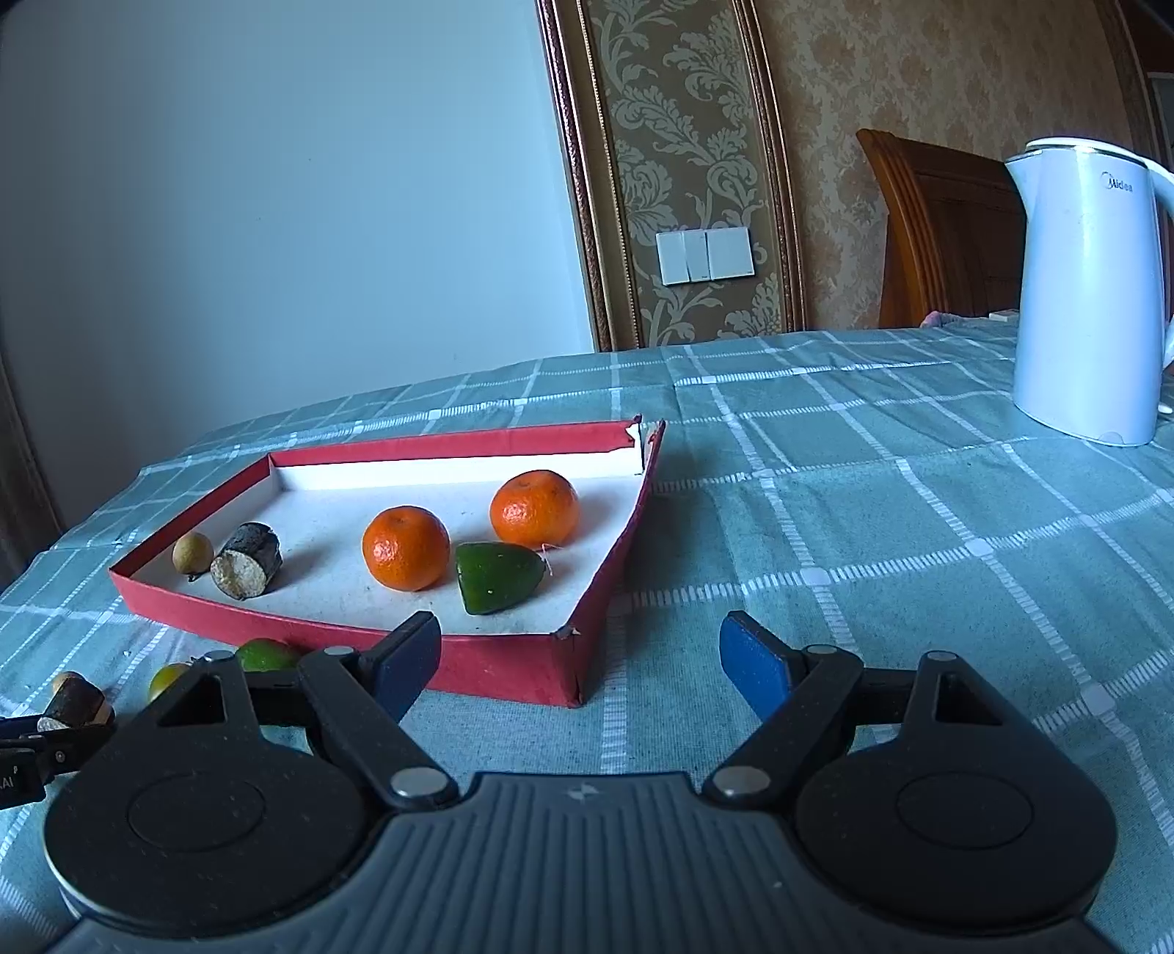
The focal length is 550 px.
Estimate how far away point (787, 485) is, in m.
0.30
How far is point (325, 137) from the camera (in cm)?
72.3
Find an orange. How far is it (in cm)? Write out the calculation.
Position in the image: (405, 541)
Edges: (405, 505), (405, 591)
Size in pixels = 591 - 505 = 86 px
Real size ~ 4.2 cm
Distance from the camera = focal length * real size / size in pixels = 550 * 4.2 / 86 = 26.9 cm
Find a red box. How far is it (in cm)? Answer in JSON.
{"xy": [315, 494], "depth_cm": 39.7}
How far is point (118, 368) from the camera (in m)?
0.76
